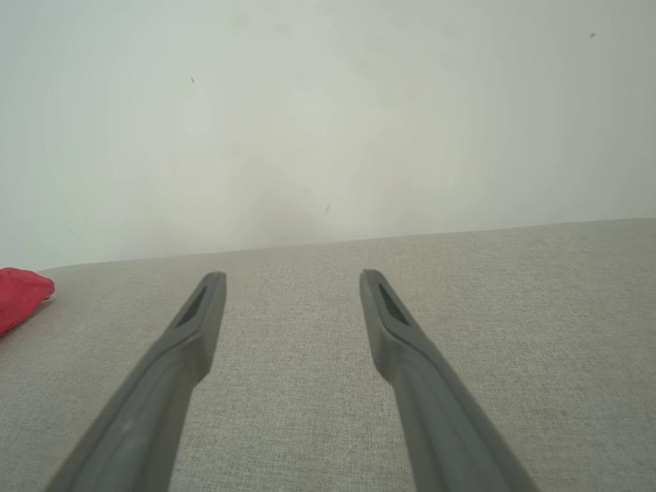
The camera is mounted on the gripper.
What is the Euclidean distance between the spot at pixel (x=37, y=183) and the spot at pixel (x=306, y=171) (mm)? About 600 mm apart.
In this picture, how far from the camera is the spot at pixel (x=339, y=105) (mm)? Close to 545 mm.
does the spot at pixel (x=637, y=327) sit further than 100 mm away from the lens yes
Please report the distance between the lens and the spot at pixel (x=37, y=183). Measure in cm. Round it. That's 68 cm.
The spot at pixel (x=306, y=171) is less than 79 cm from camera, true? yes
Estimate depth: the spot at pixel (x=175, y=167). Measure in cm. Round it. The spot at pixel (x=175, y=167) sits about 62 cm away.
